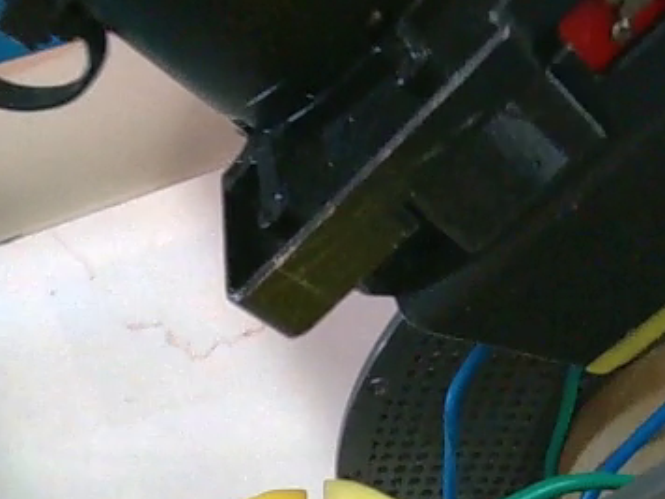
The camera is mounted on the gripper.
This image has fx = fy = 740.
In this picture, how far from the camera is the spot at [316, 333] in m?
0.534 m.
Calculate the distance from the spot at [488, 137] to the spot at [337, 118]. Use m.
0.022 m.
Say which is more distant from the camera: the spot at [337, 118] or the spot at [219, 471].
The spot at [219, 471].
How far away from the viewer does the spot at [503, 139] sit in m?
0.077 m.
